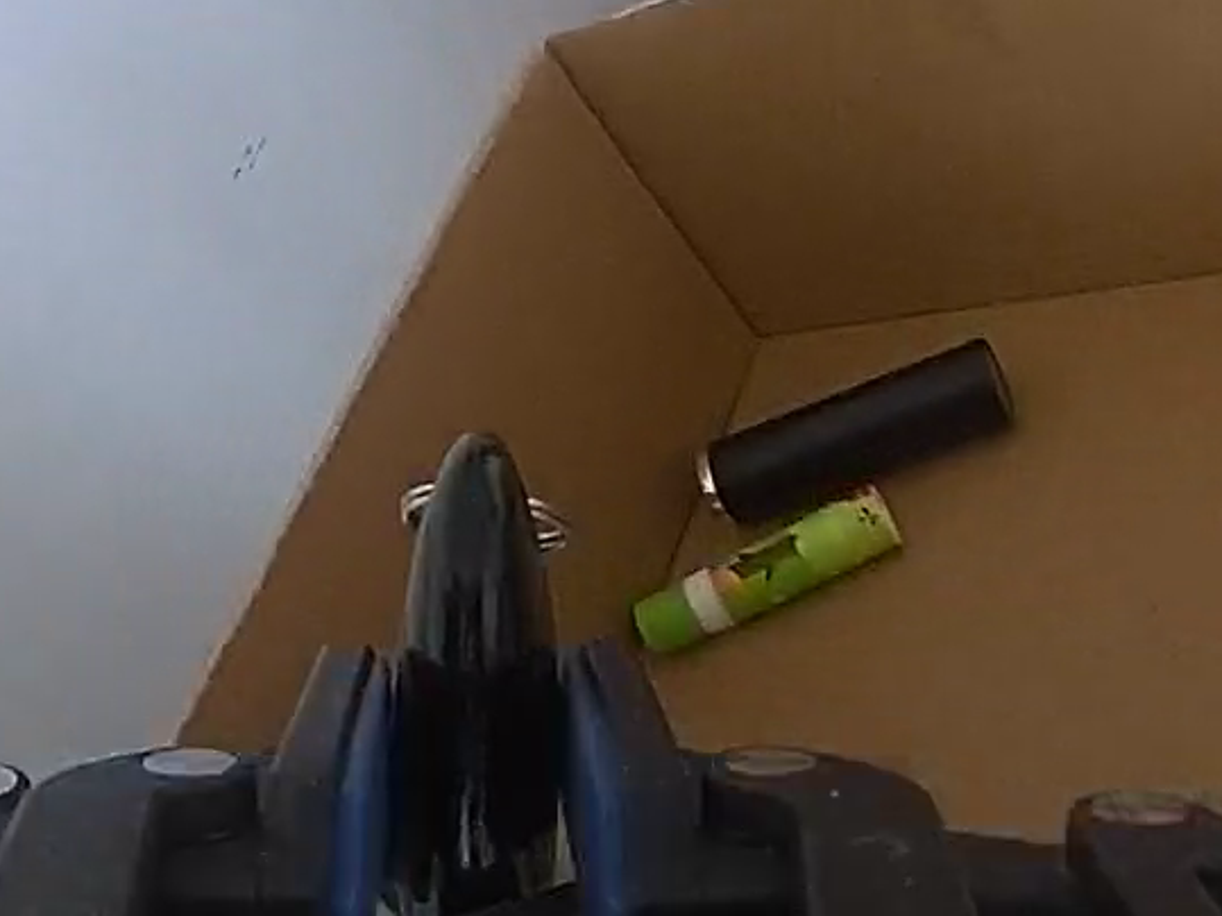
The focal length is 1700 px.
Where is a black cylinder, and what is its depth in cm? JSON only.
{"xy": [785, 463], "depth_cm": 43.7}
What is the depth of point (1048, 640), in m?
0.379
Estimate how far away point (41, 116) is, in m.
1.102
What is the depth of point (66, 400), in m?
1.094
